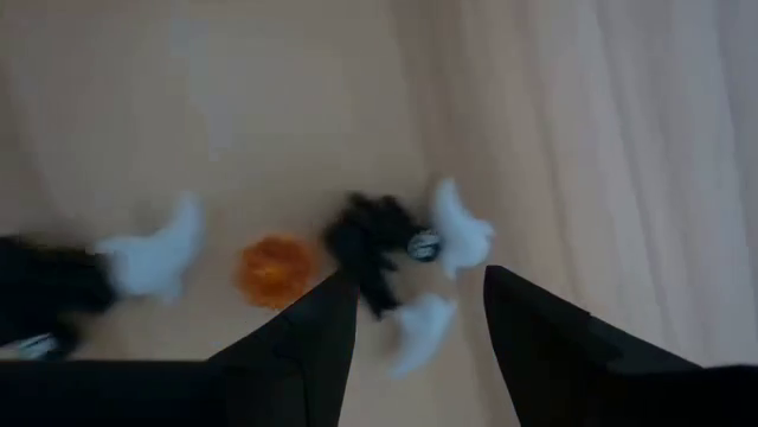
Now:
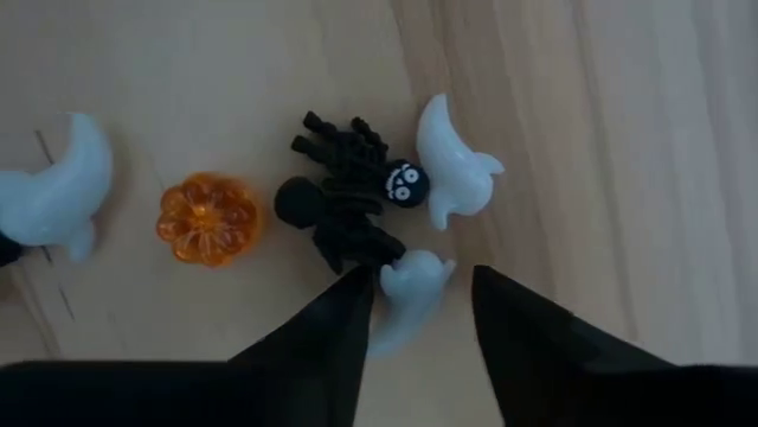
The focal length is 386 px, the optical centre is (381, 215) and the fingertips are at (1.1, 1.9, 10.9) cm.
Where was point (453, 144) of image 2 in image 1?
[459, 214]
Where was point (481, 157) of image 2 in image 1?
[479, 222]
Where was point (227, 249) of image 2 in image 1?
[287, 297]
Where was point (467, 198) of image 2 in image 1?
[469, 254]
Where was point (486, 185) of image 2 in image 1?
[483, 244]
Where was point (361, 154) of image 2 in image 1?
[394, 221]
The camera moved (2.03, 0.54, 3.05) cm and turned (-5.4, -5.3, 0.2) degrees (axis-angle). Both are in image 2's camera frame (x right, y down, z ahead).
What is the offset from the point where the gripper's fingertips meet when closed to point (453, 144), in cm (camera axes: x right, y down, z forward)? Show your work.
Match in image 1: (459, 214)
Lens distortion: small
With the camera's turn undone = (459, 214) rotated by (5.4, 5.3, -0.2) degrees = (497, 177)
Shift in x = 497 − 453 = 44 px
Pixels from centre = 497 − 381 = 116 px
Depth = (focal length × move right − pixels from centre × move ahead) / shift = (386 × 2.03 − 116 × 3.05) / 44 = (783.58 − 353.8) / 44 = 429.78 / 44 = 9.8 cm
Right of the camera = (x − centre x) × depth / focal length = (453 − 381) × 9.8 / 386 = 1.8 cm
Down from the camera = (y − centre y) × depth / focal length = (144 − 215) × 9.8 / 386 = -1.8 cm
Offset = (right, down, depth) − fingertips = (1.8, -1.8, 9.8) − (1.1, 1.9, 10.9) = (0.7, -3.7, -1.1) cm
If I closed now, would that point be between the fingertips? no
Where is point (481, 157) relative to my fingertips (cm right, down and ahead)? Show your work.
Match in image 1: (479, 222)
Lens distortion: small
With the camera's turn undone = (479, 222) rotated by (5.4, 5.3, -0.2) degrees = (518, 185)
Shift in x = 518 − 481 = 37 px
Pixels from centre = 518 − 381 = 137 px
Depth = (focal length × move right − pixels from centre × move ahead) / shift = (386 × 2.03 − 137 × 3.05) / 37 = (783.58 − 417.85) / 37 = 365.73 / 37 = 9.9 cm
Right of the camera = (x − centre x) × depth / focal length = (481 − 381) × 9.9 / 386 = 2.6 cm
Down from the camera = (y − centre y) × depth / focal length = (157 − 215) × 9.9 / 386 = -1.5 cm
Offset = (right, down, depth) − fingertips = (2.6, -1.5, 9.9) − (1.1, 1.9, 10.9) = (1.5, -3.4, -1.0) cm
If I closed now, would that point be between the fingertips? no
